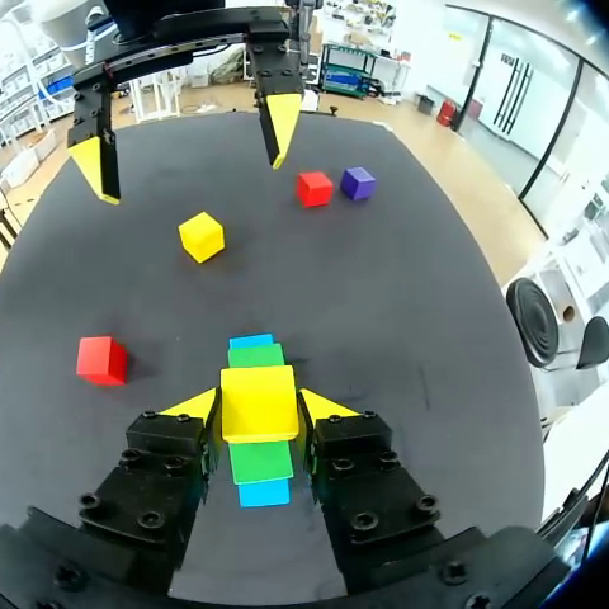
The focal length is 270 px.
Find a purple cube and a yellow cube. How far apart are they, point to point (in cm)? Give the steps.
Purple cube: at (358, 183), depth ≈ 29.3 cm
Yellow cube: at (201, 234), depth ≈ 23.1 cm
Gap across the image ≈ 18.7 cm
Depth gap = 29.3 - 23.1 = 6.2 cm
Distance = √(gap across the image² + depth gap²) = √(18.7² + 6.2²) = 19.7 cm
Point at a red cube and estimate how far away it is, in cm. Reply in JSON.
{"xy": [316, 187], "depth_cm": 27.9}
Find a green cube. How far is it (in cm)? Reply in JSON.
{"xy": [263, 462], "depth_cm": 11.5}
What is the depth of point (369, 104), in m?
2.781
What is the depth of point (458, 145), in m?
2.494
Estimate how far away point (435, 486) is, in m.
0.147
